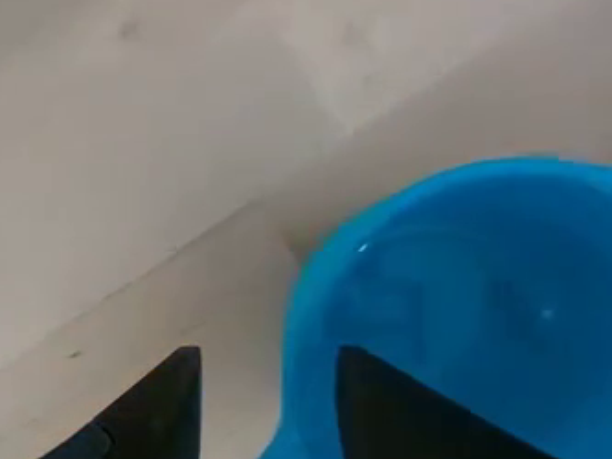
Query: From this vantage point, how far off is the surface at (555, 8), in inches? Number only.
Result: 6.4
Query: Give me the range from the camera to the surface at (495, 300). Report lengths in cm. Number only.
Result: 15.6
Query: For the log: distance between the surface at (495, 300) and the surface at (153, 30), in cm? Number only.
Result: 10.9
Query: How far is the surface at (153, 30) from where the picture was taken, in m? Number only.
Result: 0.149
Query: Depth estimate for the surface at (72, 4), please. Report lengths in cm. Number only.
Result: 14.6
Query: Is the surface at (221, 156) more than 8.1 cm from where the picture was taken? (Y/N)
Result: Y
